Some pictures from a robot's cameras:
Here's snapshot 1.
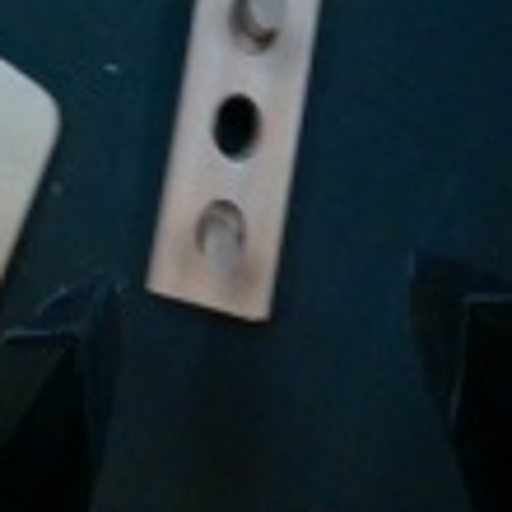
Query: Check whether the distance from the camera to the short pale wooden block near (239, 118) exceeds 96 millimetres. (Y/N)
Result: Y
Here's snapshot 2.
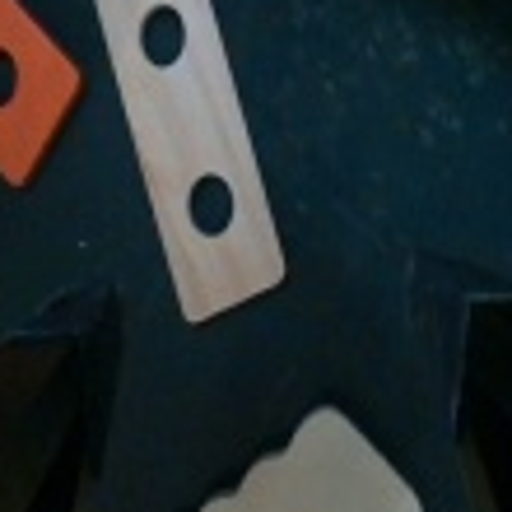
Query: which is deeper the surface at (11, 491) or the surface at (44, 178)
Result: surface at (44, 178)
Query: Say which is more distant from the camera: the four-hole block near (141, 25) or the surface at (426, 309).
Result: four-hole block near (141, 25)
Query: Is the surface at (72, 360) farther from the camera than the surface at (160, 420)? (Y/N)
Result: N
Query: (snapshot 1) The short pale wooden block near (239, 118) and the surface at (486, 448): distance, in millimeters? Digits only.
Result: 89
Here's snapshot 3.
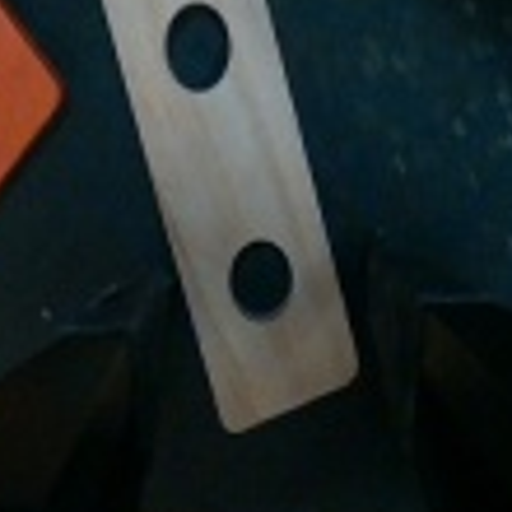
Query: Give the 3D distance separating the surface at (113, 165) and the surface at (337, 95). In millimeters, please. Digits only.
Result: 44
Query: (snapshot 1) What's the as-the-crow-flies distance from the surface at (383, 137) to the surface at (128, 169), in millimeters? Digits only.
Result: 70
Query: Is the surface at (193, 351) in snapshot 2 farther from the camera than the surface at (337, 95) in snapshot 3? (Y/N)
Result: Y
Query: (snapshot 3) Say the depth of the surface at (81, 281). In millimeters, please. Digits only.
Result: 144
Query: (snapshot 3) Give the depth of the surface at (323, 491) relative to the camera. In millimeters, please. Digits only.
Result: 152
